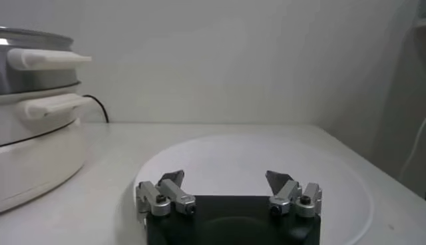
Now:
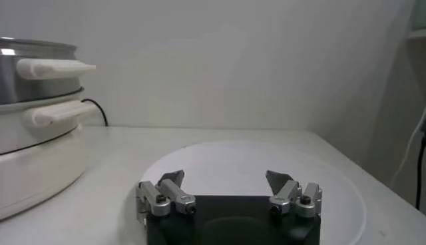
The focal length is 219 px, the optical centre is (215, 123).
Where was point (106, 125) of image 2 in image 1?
[107, 122]
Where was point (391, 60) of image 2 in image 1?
[398, 51]
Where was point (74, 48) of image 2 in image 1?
[70, 40]
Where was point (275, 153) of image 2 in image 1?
[278, 147]
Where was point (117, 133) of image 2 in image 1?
[117, 129]
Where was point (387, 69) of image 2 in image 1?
[393, 61]
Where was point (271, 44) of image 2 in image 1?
[273, 37]
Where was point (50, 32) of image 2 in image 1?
[49, 28]
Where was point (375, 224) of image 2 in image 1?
[382, 218]
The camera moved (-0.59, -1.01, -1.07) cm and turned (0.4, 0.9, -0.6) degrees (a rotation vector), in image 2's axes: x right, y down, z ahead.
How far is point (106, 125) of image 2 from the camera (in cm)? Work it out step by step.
Match in image 1: (107, 122)
Lens distortion: small
Corrected for the turn = (107, 122) rotated by (-0.4, -0.9, 0.6) degrees = (103, 122)
Shift in x = 103 - 106 = -3 px, too small to triangulate
Estimated depth ≈ 66.3 cm
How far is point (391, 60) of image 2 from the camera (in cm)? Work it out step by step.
Match in image 1: (398, 51)
Lens distortion: small
Corrected for the turn = (398, 51) rotated by (-0.4, -0.9, 0.6) degrees = (393, 55)
Shift in y = 55 - 60 = -5 px, too small to triangulate
Estimated depth ≈ 59.9 cm
